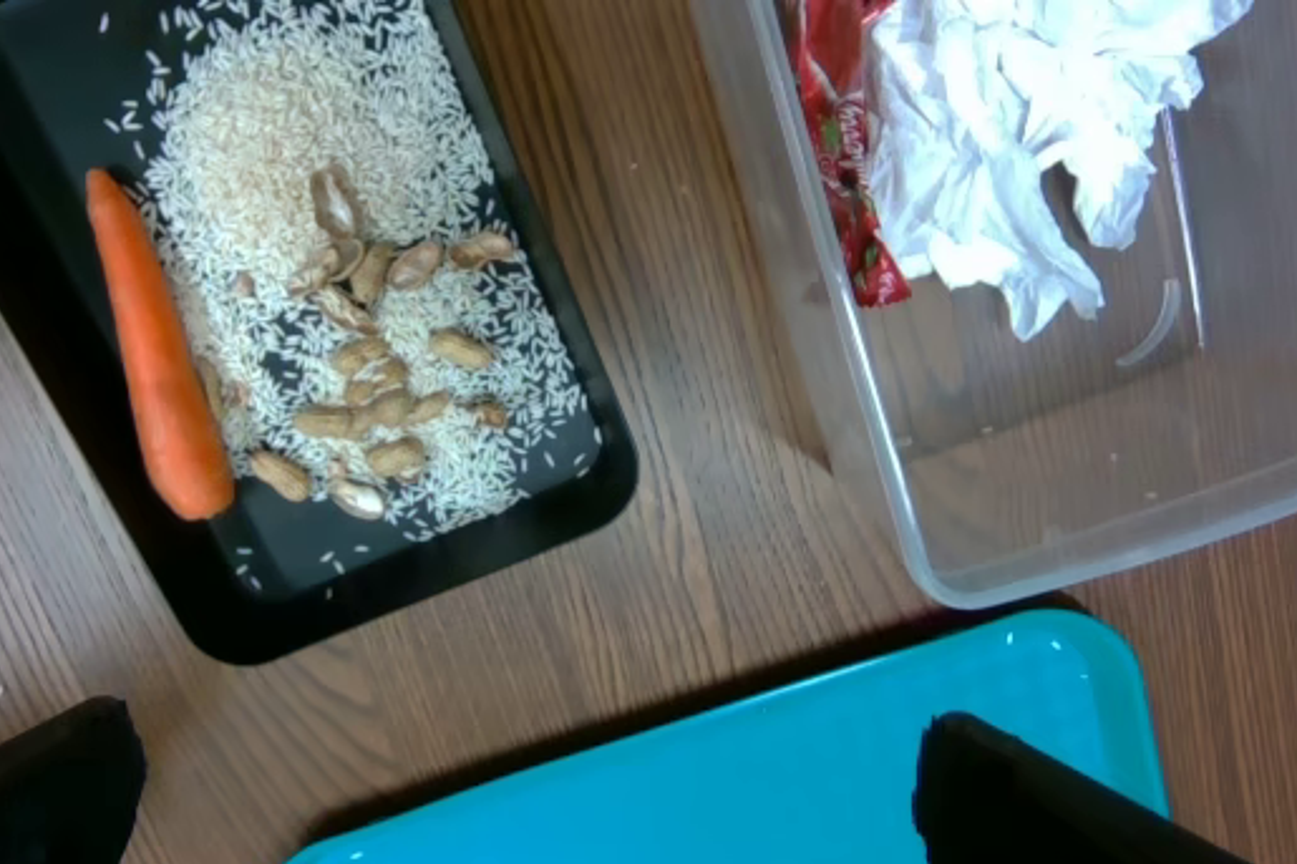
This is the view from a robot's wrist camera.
Could you tell me the width of the carrot? Answer in meters. Round it. Digits only.
0.02
depth check: the carrot vs the bare teal tray at (739, 807), which is farther
bare teal tray
What is the longest dimension of the carrot? Answer in meters. Round it. Digits only.
0.14
